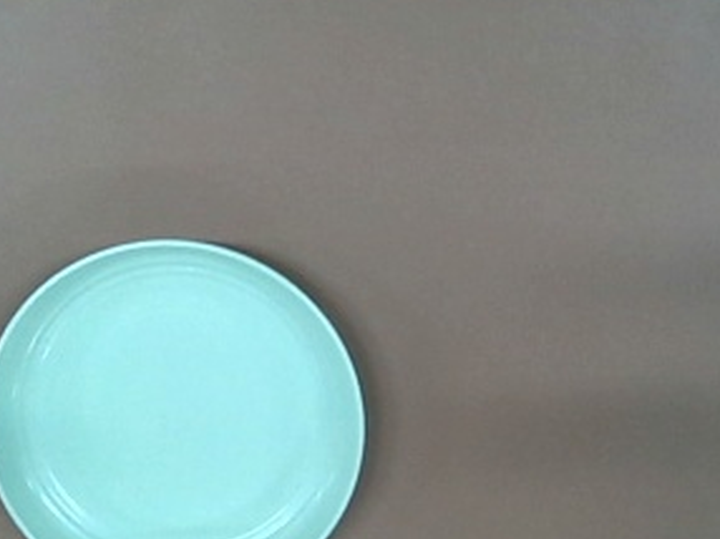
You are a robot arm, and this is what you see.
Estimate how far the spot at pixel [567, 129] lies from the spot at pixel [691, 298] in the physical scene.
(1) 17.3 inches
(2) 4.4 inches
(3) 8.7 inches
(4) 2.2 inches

(2) 4.4 inches

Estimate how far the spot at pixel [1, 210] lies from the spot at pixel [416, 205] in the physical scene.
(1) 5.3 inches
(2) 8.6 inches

(2) 8.6 inches

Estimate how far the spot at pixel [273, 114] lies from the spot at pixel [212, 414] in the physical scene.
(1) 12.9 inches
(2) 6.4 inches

(2) 6.4 inches

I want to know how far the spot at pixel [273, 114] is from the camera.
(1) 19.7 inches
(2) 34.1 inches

(1) 19.7 inches

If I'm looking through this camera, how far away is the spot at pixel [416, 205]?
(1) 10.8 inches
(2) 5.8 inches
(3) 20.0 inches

(3) 20.0 inches

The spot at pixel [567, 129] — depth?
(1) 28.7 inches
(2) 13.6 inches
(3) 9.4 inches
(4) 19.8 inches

(4) 19.8 inches

